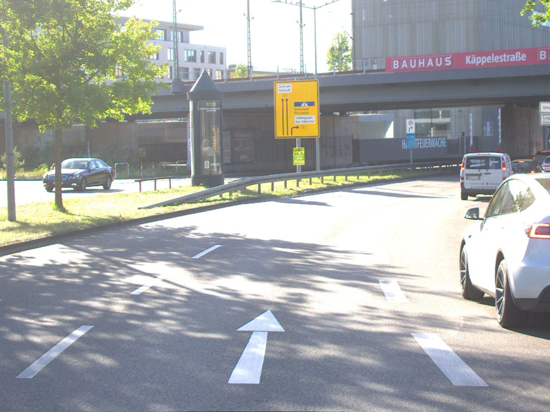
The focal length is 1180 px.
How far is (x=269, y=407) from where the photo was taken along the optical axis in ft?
26.6

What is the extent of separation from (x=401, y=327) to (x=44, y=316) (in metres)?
3.87

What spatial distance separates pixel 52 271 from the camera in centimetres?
1783

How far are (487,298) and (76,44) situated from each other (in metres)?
21.7

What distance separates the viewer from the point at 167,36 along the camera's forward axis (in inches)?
1380

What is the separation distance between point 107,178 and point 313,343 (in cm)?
4329

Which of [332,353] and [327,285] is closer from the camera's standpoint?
[332,353]

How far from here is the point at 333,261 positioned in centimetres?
2112

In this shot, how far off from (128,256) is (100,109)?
38.5 feet

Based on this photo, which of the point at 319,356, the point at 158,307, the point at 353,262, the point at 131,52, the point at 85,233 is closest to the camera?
the point at 319,356

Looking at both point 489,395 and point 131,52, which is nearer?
point 489,395

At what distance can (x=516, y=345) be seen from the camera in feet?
36.8

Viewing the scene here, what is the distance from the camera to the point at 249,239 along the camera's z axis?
2586cm

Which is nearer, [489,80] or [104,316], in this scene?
[104,316]

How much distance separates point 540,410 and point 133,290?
8310mm

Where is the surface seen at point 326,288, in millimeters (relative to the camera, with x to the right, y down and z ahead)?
(721, 1153, 16475)

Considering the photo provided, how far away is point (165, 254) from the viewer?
70.2 ft

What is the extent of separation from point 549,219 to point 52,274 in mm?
8276

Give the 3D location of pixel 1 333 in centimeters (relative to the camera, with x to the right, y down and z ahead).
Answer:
(-265, 123, 1136)

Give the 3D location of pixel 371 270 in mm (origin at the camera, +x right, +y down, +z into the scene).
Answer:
(1596, 1056, 19499)

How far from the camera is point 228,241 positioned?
25243mm

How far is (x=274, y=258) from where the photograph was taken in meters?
21.3

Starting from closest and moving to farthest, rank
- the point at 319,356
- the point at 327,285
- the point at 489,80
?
the point at 319,356, the point at 327,285, the point at 489,80
